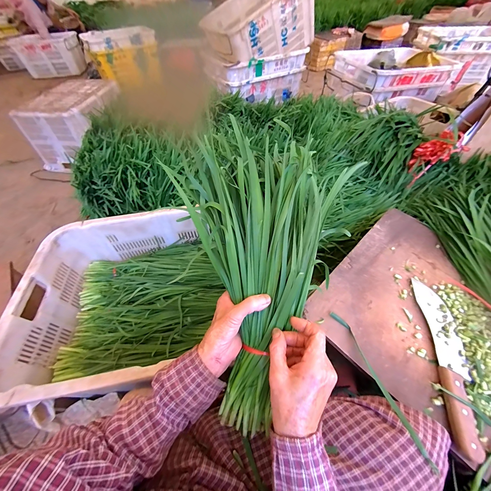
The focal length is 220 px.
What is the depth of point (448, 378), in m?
0.393
